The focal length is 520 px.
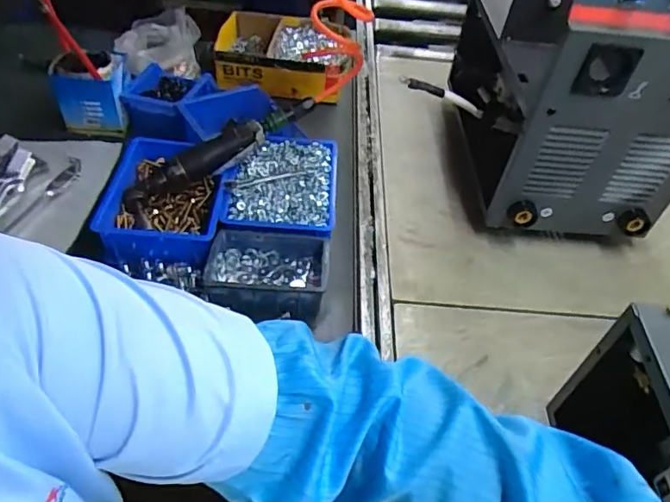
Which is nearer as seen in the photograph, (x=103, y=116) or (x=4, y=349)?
(x=4, y=349)

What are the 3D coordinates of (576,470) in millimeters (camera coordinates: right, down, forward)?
(135, 122, 285)

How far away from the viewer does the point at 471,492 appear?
0.848 ft

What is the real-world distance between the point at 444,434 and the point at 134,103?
2.484 ft

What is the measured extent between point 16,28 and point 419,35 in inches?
36.81

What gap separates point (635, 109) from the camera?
61.8 centimetres

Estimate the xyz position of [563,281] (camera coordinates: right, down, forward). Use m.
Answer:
(0.323, 0.044, 0.731)

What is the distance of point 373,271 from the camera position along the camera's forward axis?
0.734 m

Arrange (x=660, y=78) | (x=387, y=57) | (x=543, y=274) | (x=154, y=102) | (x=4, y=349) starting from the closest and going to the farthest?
(x=4, y=349)
(x=660, y=78)
(x=543, y=274)
(x=154, y=102)
(x=387, y=57)

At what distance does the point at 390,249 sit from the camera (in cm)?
75.9

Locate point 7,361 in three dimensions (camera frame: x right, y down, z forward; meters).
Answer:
(-0.120, 0.041, 0.187)

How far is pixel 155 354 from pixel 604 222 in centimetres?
70.6

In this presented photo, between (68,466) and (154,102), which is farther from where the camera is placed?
(154,102)

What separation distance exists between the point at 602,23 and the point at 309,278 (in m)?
0.425

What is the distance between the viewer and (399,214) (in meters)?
0.799

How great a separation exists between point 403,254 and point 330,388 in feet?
1.637

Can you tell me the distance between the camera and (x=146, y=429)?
231 millimetres

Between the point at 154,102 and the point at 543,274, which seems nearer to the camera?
the point at 543,274

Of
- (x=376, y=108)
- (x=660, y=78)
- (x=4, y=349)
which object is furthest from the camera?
(x=376, y=108)

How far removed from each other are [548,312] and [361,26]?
0.859m

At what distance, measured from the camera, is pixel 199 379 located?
24.2 centimetres

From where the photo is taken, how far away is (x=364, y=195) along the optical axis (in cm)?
83.6

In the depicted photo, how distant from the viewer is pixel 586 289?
2.387ft
